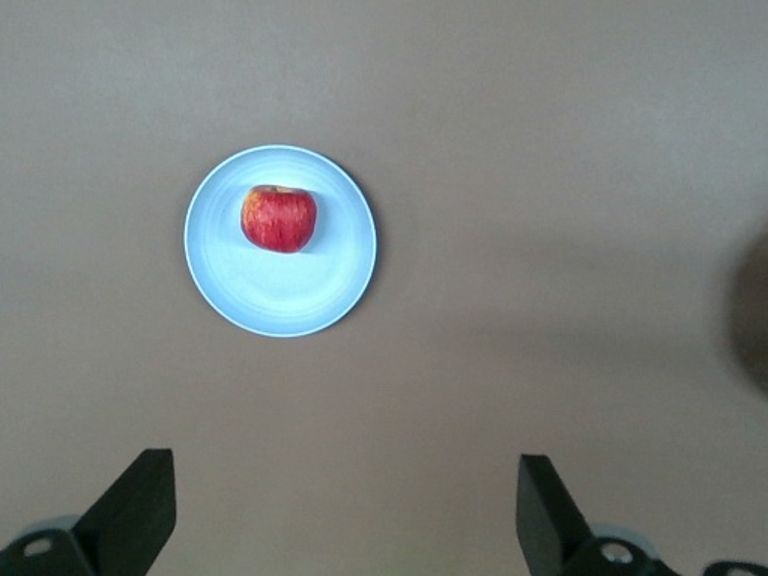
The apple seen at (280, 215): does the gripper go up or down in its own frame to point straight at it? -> up
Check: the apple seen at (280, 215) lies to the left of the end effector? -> yep
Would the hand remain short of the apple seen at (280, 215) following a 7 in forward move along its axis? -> yep
